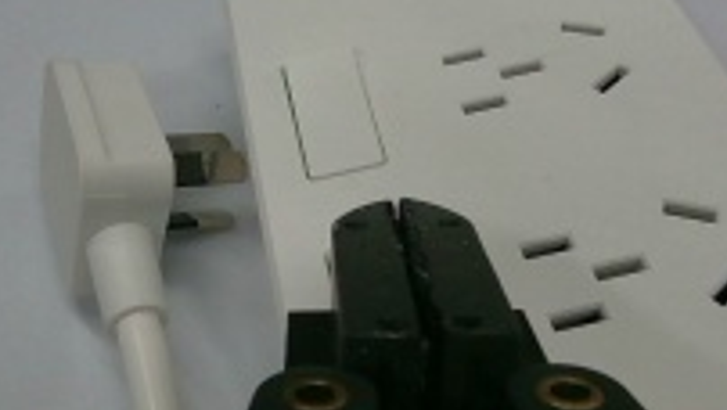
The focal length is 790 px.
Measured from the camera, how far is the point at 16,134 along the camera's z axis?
0.180 metres

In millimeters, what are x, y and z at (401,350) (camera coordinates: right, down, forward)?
(4, 14, 75)

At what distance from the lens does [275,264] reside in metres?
0.116

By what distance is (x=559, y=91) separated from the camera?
14.1 cm

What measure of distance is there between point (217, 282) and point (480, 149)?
57 mm

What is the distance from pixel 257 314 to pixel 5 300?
0.052 meters

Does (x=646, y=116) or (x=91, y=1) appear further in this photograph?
(x=91, y=1)

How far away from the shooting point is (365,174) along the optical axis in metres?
0.133

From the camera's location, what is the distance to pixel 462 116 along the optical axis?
13.9 centimetres

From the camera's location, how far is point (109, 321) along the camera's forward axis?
123 mm

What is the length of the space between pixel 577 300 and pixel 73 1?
15.9 cm

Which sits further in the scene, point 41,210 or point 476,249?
point 41,210

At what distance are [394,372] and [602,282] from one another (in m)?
0.053

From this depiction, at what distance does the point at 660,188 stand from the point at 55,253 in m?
0.116

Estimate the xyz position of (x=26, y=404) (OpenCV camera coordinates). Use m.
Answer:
(-0.061, 0.036, 0.139)

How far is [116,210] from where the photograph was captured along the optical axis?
5.07 inches

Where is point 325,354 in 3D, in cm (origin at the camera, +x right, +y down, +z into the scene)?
(-0.4, 1.6, 8.2)

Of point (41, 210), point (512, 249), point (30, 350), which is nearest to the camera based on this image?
point (512, 249)

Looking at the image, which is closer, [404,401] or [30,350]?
[404,401]

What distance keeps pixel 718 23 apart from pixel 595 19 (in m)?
0.050

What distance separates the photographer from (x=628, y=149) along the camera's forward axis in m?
0.132

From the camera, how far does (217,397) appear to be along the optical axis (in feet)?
0.449

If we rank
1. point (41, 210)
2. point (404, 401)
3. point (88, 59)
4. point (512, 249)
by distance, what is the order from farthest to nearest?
point (88, 59), point (41, 210), point (512, 249), point (404, 401)
